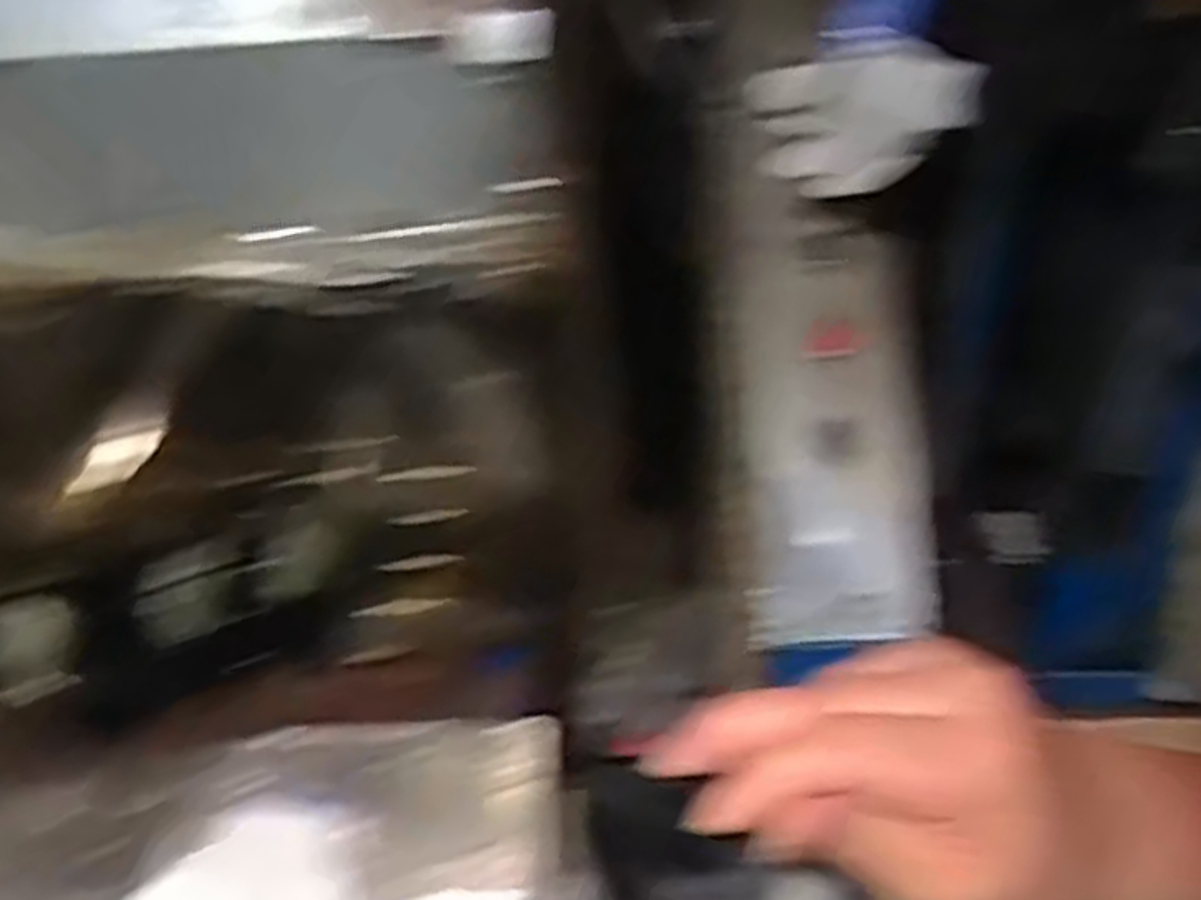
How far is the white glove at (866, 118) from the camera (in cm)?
95.1
